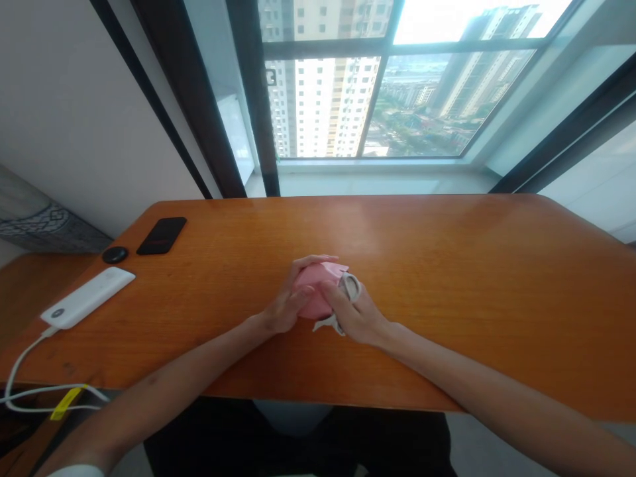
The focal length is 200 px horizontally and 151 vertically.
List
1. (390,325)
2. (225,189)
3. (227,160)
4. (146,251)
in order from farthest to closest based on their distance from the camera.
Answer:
(225,189) > (227,160) > (146,251) > (390,325)

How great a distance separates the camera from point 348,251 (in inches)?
18.94

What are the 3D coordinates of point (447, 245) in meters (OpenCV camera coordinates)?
(0.290, 0.020, 0.504)

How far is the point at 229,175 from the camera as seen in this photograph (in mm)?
678

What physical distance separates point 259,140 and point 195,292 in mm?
576

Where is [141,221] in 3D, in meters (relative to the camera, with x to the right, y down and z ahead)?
(-0.530, -0.067, 0.554)

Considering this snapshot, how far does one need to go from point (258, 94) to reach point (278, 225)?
0.453 m

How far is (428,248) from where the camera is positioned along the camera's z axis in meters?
0.495

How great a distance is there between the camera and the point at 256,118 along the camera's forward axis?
544mm

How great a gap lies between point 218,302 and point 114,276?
246mm

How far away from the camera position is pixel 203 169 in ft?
1.949

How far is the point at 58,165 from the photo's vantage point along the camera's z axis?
2.740 ft

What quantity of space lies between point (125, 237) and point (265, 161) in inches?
19.99

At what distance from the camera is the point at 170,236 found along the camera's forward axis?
0.506m

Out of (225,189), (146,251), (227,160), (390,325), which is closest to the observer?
(390,325)

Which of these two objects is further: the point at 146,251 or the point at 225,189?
the point at 225,189

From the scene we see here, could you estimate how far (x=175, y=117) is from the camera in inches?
17.52

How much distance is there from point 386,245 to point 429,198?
33.0 cm

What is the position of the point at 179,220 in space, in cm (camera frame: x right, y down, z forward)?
(-40.5, -6.8, 54.9)

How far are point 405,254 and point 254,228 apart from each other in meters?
0.375

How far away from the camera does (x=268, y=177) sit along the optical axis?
711mm
